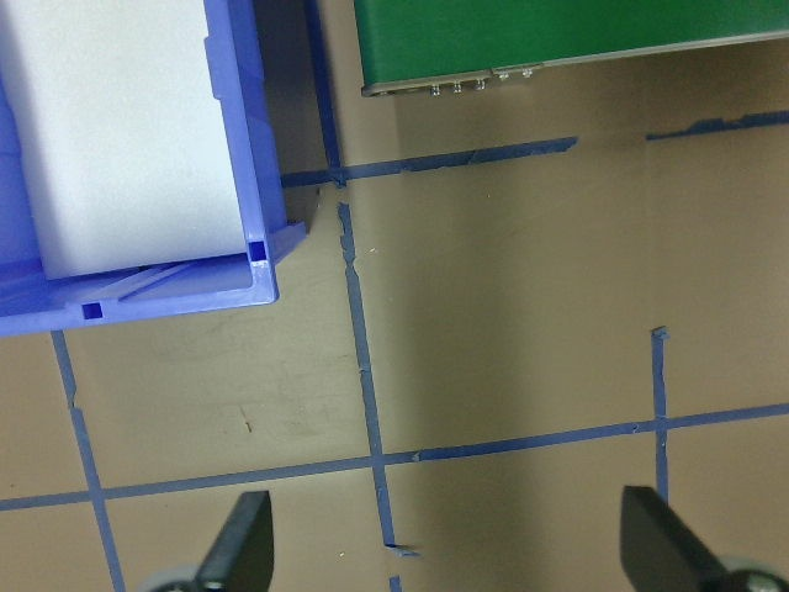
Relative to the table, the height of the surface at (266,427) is 0cm.
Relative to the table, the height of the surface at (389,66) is 7cm.
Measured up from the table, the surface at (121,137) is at 3cm.
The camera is 44cm above the table.
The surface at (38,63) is 3cm above the table.
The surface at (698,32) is 7cm above the table.
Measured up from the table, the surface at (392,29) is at 7cm.
